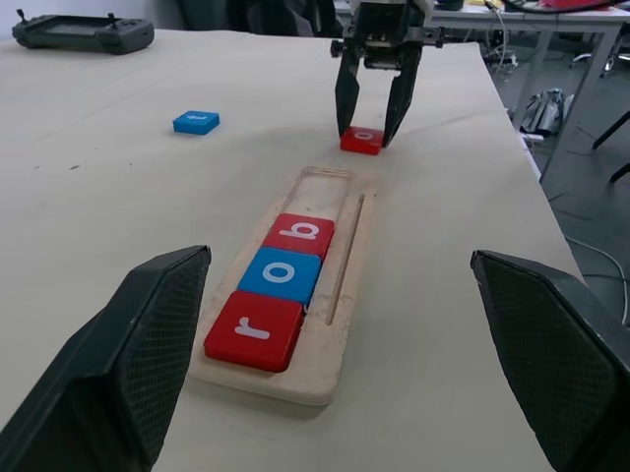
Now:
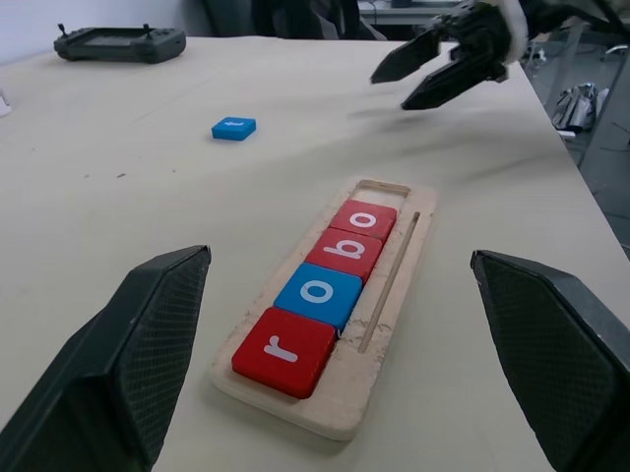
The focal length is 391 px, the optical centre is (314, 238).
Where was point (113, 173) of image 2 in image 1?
[67, 165]
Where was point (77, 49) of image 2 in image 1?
[37, 36]
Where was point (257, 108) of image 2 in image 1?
[223, 103]
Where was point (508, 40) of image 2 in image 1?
moved
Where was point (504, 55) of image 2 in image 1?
moved
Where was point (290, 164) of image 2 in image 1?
[252, 159]
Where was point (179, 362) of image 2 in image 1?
on the gripper
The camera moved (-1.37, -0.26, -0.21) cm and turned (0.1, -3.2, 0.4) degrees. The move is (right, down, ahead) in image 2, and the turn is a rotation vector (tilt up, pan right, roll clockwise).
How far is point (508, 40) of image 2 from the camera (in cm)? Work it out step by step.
In image 1: it moved, so can't triangulate
Estimated depth ≈ 30.8 cm
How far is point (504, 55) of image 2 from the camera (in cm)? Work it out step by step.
In image 1: it moved, so can't triangulate
Estimated depth ≈ 31.6 cm
